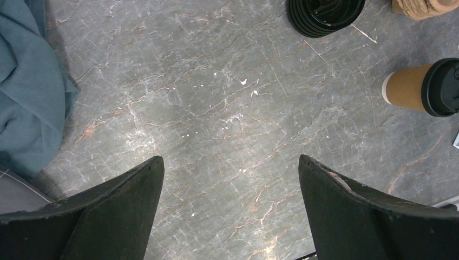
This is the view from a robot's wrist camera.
Is the cloth at 39,91 left or right of the robot hand? Answer: left
Give the distance from the end effector fingertips to the black lid at 440,83. Report lengths in cm. Answer: 36.2
How far in the gripper's pointing direction does the cloth at 39,91 lie beyond the fingertips, in cm? Answer: 12.3
